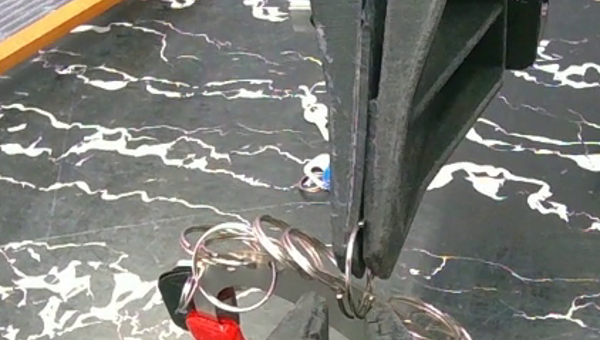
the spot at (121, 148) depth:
387 mm
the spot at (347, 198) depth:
142 mm
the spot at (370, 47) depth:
140 mm
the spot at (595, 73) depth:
381 mm
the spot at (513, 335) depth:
265 mm
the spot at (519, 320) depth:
269 mm
